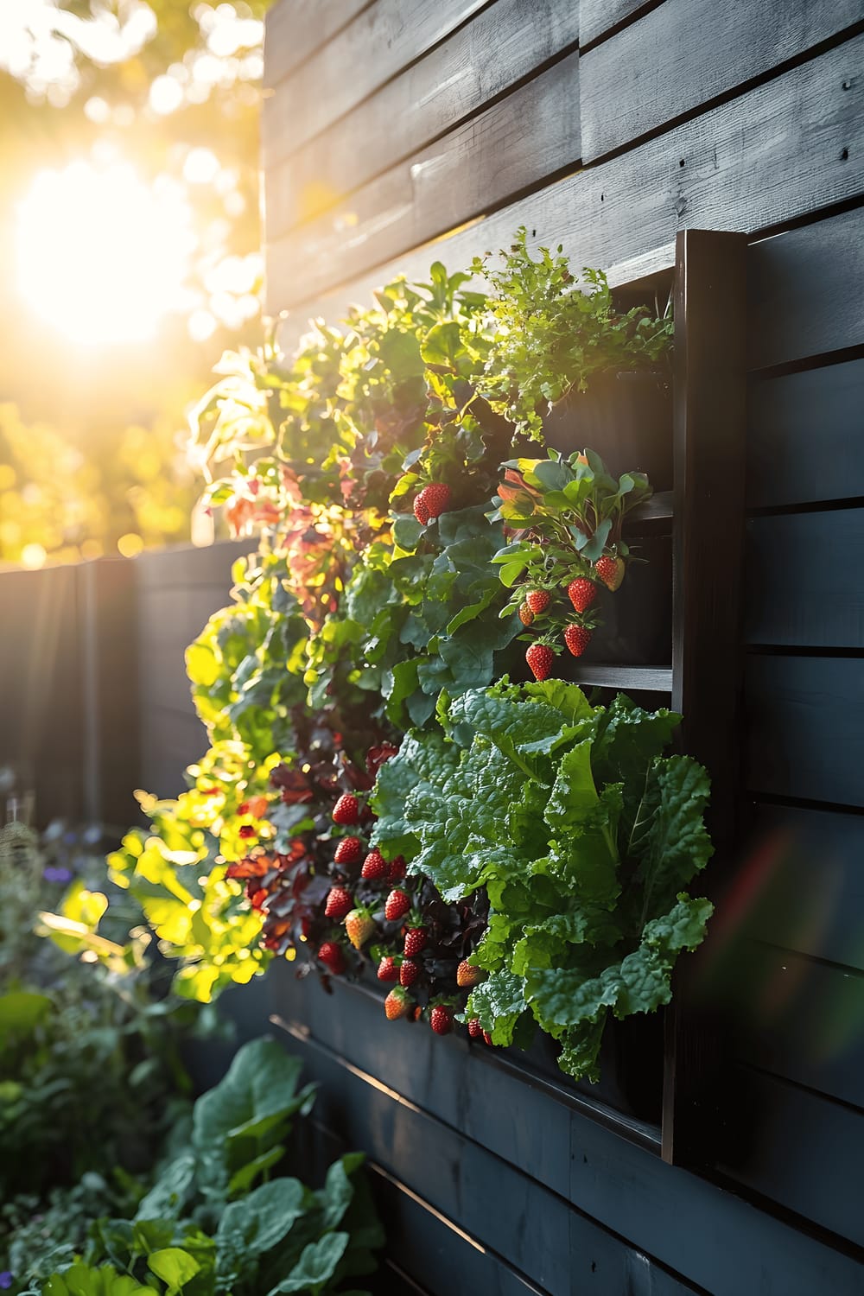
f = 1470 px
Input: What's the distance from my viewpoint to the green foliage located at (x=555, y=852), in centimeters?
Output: 114.8
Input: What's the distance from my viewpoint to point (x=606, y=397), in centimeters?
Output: 120.4
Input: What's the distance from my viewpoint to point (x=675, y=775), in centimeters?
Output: 114.5
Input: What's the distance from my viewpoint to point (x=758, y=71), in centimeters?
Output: 117.3
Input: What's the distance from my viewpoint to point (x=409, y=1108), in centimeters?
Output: 161.3
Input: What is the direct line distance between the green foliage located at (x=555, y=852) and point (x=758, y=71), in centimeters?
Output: 63.9
